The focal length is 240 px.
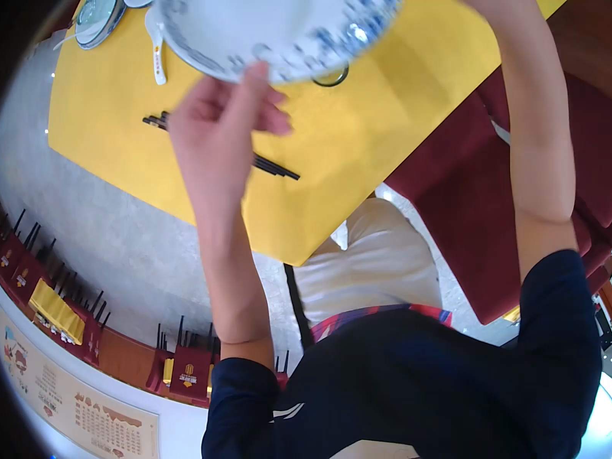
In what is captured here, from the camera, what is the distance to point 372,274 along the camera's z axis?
488mm

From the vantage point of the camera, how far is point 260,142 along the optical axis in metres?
0.357

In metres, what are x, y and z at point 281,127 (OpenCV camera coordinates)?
(-0.021, -0.081, 0.175)

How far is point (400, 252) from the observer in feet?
1.615

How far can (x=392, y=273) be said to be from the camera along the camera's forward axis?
47.1cm

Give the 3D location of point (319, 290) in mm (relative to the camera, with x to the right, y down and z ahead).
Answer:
(30, 140, 530)

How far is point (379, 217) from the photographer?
0.575 m

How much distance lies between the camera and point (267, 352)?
298 mm

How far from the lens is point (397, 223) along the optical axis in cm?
55.9

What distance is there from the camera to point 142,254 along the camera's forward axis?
5.410ft

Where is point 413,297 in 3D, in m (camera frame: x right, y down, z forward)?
(0.221, 0.143, 0.438)

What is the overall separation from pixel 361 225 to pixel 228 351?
43.7 cm

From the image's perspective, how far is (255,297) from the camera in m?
0.284

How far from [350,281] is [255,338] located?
10.69 inches
